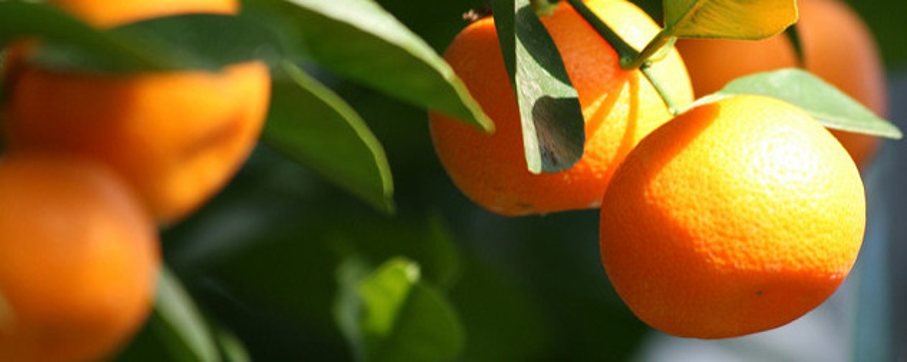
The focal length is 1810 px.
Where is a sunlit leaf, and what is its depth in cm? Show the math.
Location: (811, 101)
Edges: (732, 81), (900, 131)
Size in pixels = √((900 − 732)² + (131 − 81)²) = 175 px
Actual size ≈ 4.9 cm
Depth = focal length × actual size / size in pixels = 1810 × 4.9 / 175 = 50.7 cm
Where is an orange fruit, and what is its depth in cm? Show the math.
Location: (732, 220)
Edges: (609, 275), (853, 165)
Size in pixels = √((853 − 609)² + (275 − 165)²) = 268 px
Actual size ≈ 6.7 cm
Depth = focal length × actual size / size in pixels = 1810 × 6.7 / 268 = 45.2 cm
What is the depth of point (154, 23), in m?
0.375
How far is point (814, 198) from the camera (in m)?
0.449
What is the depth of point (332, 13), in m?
0.412
